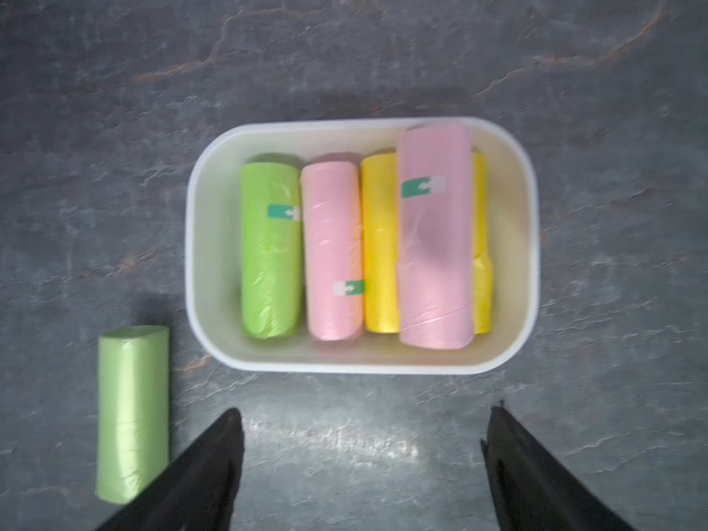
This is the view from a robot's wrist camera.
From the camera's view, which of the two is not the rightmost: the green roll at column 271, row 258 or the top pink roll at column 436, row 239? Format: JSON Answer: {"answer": "the green roll"}
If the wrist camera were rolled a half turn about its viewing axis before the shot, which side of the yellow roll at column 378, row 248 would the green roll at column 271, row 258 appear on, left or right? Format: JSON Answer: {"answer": "right"}
